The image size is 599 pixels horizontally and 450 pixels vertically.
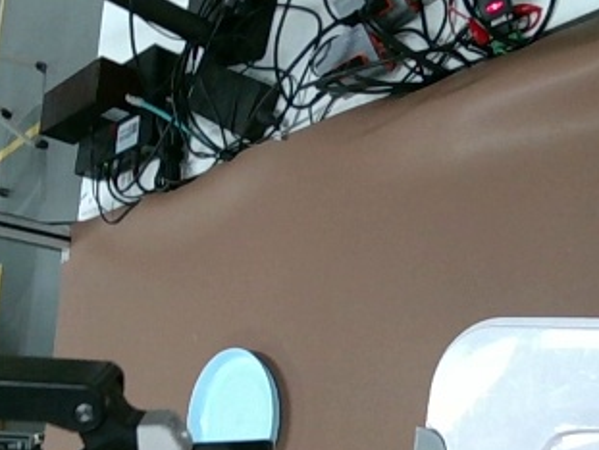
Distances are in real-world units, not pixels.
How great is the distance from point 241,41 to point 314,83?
0.222 m

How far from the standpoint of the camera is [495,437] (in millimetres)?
498

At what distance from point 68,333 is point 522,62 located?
98.2 cm

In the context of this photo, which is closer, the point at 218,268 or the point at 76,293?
the point at 218,268

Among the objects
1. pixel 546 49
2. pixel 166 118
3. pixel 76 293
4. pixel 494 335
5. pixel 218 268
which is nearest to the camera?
pixel 494 335

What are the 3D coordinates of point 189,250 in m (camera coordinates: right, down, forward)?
(-0.163, 0.041, 1.139)

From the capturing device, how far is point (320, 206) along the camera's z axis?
937mm

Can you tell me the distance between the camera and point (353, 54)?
2.998ft

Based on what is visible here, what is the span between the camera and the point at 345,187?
0.908m

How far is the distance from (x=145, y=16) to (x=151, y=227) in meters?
0.325

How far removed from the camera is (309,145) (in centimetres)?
98.2

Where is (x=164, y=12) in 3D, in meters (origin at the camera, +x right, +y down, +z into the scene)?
(-0.191, -0.303, 1.128)

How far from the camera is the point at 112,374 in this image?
0.203 meters

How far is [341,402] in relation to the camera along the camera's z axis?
0.828 meters

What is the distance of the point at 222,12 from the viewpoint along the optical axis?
1.163m

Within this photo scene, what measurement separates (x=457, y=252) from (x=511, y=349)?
0.841 feet

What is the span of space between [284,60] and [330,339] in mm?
433

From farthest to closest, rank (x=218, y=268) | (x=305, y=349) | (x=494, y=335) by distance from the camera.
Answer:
1. (x=218, y=268)
2. (x=305, y=349)
3. (x=494, y=335)

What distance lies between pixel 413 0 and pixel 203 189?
1.409 feet

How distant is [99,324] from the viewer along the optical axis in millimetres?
1310

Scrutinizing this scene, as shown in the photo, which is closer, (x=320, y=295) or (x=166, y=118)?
(x=320, y=295)

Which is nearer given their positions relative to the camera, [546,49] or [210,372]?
[546,49]

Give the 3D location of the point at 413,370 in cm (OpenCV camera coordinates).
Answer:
(11.9, 15.2, 76.2)
